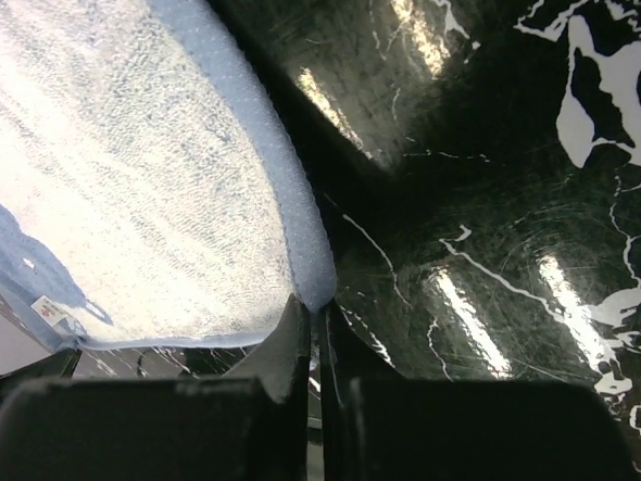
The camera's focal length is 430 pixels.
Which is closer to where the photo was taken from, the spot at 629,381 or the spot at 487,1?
the spot at 487,1
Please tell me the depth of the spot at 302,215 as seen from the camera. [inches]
5in
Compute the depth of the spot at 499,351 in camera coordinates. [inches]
6in
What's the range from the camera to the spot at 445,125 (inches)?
4in
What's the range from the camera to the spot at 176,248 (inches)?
8in
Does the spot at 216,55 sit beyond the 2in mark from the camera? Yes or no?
yes
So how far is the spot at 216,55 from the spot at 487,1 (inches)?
3in
